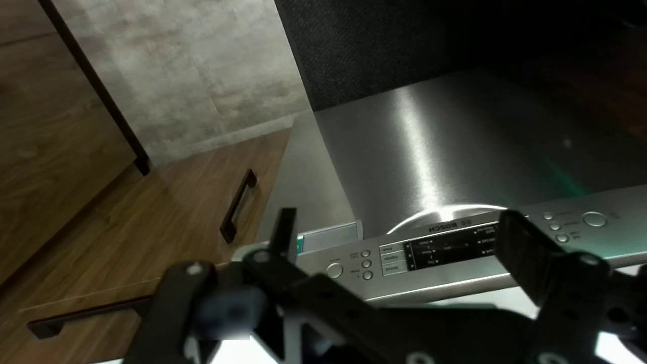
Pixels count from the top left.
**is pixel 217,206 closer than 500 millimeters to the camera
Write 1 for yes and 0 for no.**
0

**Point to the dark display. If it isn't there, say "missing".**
450,248

